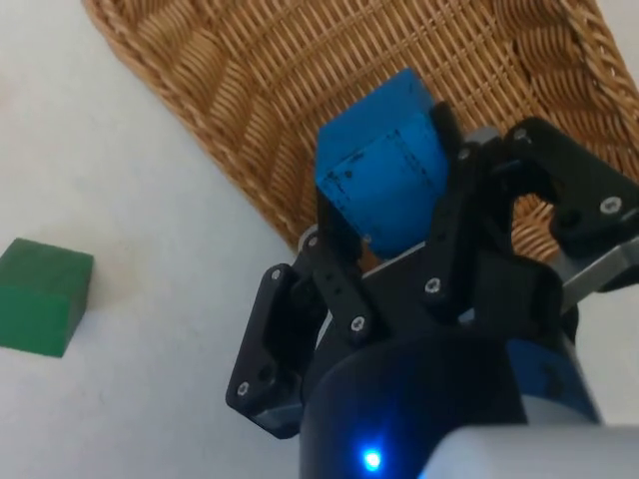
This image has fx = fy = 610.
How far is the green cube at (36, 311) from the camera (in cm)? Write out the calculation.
Actual size ~ 6.7 cm
Opposite edges: (29, 350), (50, 245)
Apparent size = sqrt((50 - 29)**2 + (350 - 245)**2) = 107 px
Depth = focal length * actual size / apparent size = 610 * 6.7 / 107 = 38.2 cm
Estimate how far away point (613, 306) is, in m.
0.441
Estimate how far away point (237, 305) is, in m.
0.432
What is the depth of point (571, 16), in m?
0.284
